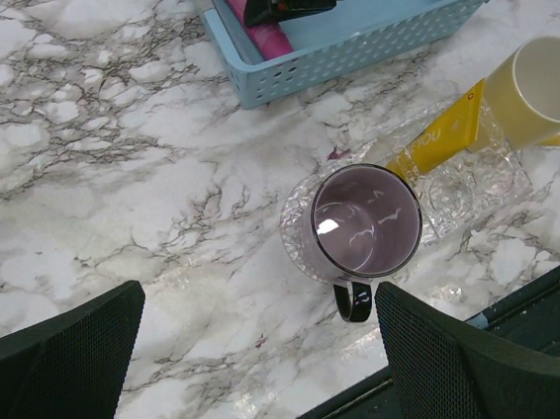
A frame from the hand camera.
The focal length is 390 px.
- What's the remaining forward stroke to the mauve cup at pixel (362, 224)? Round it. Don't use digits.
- Seven inches
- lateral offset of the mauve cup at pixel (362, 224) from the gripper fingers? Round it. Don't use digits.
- Four inches right
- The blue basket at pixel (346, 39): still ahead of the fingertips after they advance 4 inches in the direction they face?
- Yes
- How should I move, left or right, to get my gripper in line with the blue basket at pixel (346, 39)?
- Right
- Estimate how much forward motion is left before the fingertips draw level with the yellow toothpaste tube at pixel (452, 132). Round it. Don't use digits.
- Six inches
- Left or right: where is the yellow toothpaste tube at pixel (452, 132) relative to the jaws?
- Right
